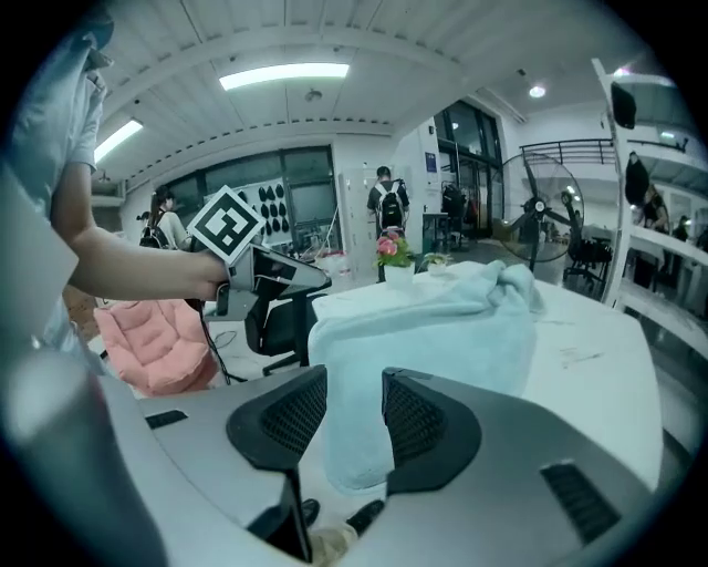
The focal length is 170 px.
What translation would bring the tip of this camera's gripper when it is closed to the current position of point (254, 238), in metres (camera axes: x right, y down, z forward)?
(-0.111, -0.110, 0.071)

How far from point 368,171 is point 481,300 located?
2.814 m

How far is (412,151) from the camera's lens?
2802 millimetres

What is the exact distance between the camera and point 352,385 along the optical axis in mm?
205

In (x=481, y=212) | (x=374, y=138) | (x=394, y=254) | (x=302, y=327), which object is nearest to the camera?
(x=394, y=254)

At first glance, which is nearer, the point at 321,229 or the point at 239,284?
the point at 239,284

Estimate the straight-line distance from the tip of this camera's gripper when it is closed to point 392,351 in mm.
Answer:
163

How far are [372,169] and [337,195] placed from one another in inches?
31.06

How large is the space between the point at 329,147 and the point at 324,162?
0.312 meters

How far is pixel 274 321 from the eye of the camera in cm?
93.5

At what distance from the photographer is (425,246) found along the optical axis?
3088mm

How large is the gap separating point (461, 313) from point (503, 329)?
0.279 ft

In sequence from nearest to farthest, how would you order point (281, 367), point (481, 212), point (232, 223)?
point (232, 223)
point (281, 367)
point (481, 212)

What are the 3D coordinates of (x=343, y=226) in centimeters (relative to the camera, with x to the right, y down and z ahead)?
(-20.7, -109.4, 294.6)

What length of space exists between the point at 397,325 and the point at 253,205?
346.5 centimetres

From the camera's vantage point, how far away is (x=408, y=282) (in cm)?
46.0

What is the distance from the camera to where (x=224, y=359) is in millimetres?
1216

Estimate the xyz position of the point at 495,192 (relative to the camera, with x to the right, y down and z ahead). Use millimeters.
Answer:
(4506, -3034, 4014)

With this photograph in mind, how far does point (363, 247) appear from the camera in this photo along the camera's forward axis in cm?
280.0

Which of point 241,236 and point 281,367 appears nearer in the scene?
point 241,236

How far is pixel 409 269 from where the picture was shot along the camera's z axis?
441 mm

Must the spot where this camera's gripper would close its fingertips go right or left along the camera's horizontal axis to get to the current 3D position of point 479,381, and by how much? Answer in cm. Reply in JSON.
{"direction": "right", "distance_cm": 16.9}

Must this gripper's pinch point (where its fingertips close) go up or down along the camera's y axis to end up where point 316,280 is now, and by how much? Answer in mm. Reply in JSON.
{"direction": "up", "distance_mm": 62}

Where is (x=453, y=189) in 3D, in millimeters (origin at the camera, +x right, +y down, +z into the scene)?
(2223, -2188, 3166)

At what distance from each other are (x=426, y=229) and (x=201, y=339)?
3866mm

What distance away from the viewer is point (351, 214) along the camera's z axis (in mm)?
2564

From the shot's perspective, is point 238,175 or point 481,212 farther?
point 481,212
